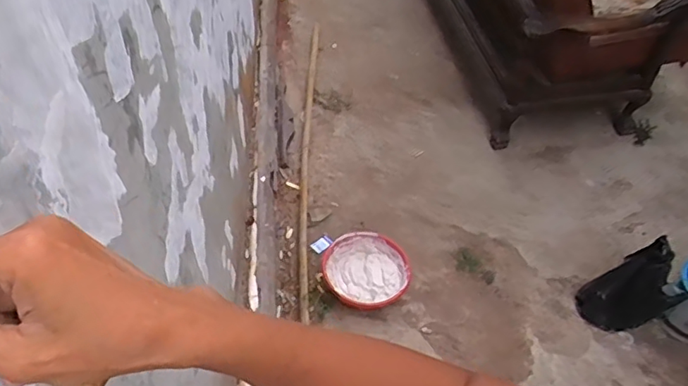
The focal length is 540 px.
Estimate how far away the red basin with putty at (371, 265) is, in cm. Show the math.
Endpoints: (320, 270), (410, 270)
True span ≈ 27.4 cm
Span in pixels = 410 - 320 = 90 px
Distance = focal length * true span / span in pixels = 540 * 27.4 / 90 = 164.4 cm
